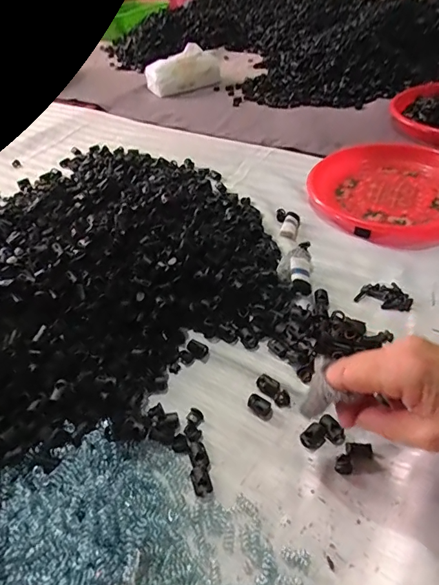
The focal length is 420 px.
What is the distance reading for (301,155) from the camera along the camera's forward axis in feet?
2.246

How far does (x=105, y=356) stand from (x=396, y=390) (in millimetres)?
245

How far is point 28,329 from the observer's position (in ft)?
1.187

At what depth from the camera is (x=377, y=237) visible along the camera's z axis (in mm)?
505

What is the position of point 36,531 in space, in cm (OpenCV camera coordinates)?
(-11.6, 15.2, 26.7)

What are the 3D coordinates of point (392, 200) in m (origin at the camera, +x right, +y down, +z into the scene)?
(0.229, -0.122, 0.557)

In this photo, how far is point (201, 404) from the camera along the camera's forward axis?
0.372 m

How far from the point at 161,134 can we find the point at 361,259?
0.499m

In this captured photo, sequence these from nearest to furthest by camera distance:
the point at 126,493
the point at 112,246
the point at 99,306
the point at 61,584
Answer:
the point at 61,584 < the point at 126,493 < the point at 99,306 < the point at 112,246

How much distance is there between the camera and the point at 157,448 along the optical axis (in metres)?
0.338

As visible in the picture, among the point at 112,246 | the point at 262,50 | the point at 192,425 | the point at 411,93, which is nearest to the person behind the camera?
the point at 192,425

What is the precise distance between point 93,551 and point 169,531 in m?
0.052

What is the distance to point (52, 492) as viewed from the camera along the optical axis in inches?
11.30

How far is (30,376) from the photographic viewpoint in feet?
1.095

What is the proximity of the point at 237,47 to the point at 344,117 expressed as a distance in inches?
22.16

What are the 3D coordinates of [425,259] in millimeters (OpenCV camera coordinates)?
(231, -37, 472)

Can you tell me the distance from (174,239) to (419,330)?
263 millimetres

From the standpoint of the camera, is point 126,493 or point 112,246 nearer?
point 126,493

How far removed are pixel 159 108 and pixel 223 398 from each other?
2.480ft

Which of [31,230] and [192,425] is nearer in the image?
[192,425]

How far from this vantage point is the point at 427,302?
1.401 ft

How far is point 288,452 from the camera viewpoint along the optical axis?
33.5 centimetres

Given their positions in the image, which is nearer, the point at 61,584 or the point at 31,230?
the point at 61,584
